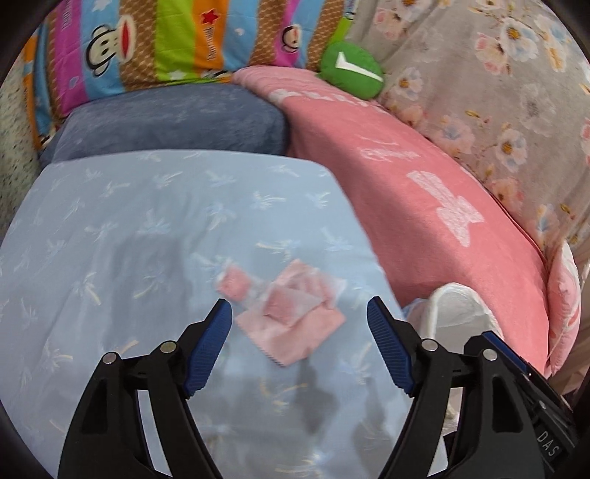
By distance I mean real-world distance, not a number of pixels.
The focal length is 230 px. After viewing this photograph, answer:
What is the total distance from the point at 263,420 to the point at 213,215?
25.2 cm

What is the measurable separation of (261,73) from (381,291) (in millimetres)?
897

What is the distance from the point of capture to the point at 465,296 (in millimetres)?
332

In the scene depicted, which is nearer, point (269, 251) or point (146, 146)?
point (269, 251)

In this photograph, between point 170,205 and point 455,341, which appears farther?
point 455,341

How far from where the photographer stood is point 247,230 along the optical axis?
29.2cm

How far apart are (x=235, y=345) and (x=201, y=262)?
3.98 inches

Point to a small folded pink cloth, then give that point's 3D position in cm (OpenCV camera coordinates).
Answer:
[291,332], at (-0.9, 9.4, 22.0)

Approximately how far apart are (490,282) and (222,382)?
489 mm

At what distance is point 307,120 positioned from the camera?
565mm

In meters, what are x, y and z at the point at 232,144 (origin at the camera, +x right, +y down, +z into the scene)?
(-0.191, -0.275, 0.585)

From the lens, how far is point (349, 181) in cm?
50.8

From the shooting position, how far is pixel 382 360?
227 mm

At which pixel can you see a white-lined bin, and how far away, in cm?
(453, 306), 35.2 cm

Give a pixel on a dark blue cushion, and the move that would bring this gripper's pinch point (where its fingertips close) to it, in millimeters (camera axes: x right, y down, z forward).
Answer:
(166, 122), offset (-336, -333, 308)

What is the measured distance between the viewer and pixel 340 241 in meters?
0.332

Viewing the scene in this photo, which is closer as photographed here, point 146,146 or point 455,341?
point 455,341

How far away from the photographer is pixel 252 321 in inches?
8.58

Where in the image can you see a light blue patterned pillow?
(147, 240)

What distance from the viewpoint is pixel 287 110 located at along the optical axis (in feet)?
2.020

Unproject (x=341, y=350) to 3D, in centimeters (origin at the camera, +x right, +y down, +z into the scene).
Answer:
(4.6, 12.0, 22.5)
